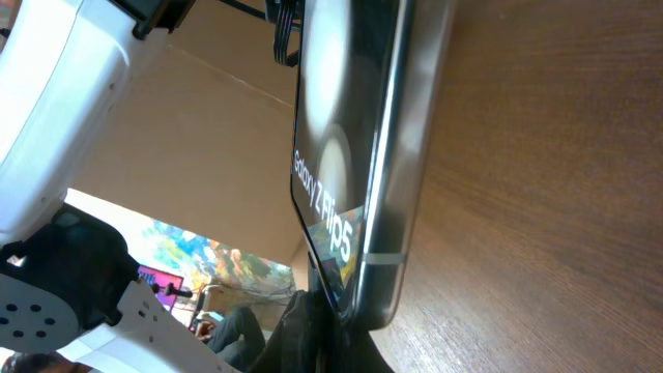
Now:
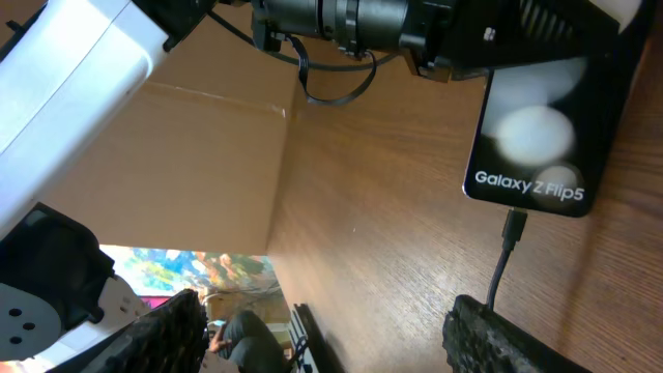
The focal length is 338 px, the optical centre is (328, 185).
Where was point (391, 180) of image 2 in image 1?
[460, 239]
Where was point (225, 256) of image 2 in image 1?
[236, 251]
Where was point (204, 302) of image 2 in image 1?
[205, 290]
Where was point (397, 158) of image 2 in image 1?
[473, 219]
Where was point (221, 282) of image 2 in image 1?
[225, 275]
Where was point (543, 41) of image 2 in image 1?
out of view
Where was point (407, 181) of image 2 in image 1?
[480, 246]
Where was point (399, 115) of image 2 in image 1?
[484, 178]
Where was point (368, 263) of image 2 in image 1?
[413, 313]
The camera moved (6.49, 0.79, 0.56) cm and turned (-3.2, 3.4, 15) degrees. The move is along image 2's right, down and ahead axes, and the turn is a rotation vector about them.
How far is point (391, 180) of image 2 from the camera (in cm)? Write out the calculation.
Match in image 1: (460, 239)
Lens distortion: small
With the camera's turn undone = (460, 239) rotated by (3.2, -3.4, -15) degrees = (444, 187)
Disparity in x = 444 - 391 = 53 px
Pixels from centre = 444 - 328 = 116 px
Depth = (focal length * move right - pixels from centre * move ahead) / disparity = (338 * 6.49 - 116 * 0.56) / 53 = (2193.62 - 64.96) / 53 = 2128.66 / 53 = 40.2 cm
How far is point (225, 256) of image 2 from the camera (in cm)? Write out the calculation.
Match in image 1: (236, 251)
Lens distortion: small
With the camera's turn undone = (236, 251) rotated by (3.2, -3.4, -15) degrees = (234, 257)
Disparity in x = 234 - 225 = 9 px, too small to triangulate
Estimated depth: about 243.2 cm
